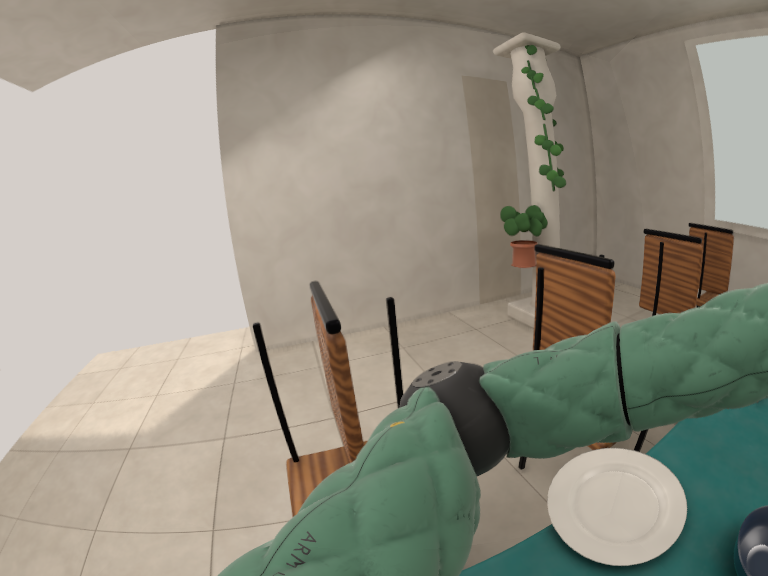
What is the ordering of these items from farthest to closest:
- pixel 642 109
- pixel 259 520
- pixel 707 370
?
pixel 642 109
pixel 259 520
pixel 707 370

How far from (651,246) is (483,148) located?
82.84 inches

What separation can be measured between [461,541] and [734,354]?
207 millimetres

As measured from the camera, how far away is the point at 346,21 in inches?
97.10

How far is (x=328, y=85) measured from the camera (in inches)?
102.37

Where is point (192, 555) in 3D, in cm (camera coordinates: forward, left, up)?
(93.6, 82.0, -114.6)

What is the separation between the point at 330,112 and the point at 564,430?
119.61 inches

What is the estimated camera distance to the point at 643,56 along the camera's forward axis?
7.801 ft

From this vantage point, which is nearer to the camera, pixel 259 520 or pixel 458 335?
pixel 259 520

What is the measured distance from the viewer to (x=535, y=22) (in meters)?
2.544

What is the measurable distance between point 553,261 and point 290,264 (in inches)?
88.66

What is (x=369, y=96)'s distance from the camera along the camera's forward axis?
273.2 centimetres

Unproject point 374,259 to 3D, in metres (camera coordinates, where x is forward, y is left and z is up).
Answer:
(3.121, 0.089, 0.267)

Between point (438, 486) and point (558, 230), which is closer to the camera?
point (438, 486)

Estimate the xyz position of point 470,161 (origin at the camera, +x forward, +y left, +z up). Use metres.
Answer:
(3.178, -0.885, 1.295)

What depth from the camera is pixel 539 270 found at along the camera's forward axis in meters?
1.094

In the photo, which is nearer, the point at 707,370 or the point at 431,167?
the point at 707,370

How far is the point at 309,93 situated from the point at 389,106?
752 mm

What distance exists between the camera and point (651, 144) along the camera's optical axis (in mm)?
2756

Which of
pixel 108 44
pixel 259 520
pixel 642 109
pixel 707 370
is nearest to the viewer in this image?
pixel 707 370

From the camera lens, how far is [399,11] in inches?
97.22

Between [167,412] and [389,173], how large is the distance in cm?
276.2

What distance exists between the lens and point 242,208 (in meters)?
2.651
